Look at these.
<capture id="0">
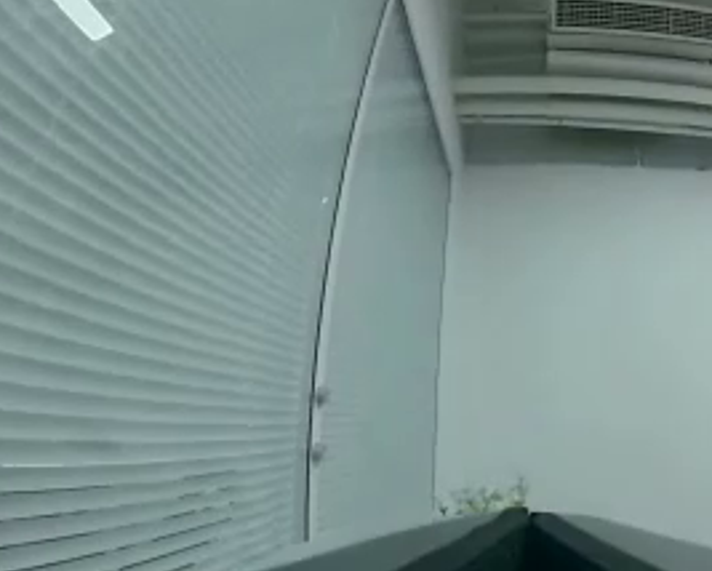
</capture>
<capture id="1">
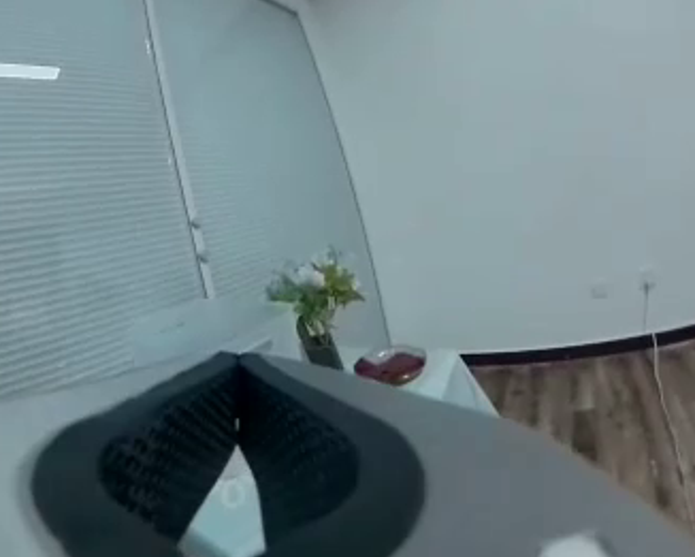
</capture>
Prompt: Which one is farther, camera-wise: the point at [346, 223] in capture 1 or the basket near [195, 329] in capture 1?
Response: point at [346, 223] in capture 1

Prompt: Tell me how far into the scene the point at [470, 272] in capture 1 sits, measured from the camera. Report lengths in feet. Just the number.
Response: 6.2

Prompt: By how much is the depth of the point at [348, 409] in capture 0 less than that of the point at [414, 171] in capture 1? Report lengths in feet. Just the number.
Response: 2.9

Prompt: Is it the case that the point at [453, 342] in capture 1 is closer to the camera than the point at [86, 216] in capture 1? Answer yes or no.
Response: No.

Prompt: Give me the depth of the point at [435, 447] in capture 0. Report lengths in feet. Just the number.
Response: 5.8

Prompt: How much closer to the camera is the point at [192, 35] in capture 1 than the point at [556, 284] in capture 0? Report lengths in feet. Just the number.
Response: 3.4

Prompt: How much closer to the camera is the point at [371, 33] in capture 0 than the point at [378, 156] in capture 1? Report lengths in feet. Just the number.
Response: 2.7

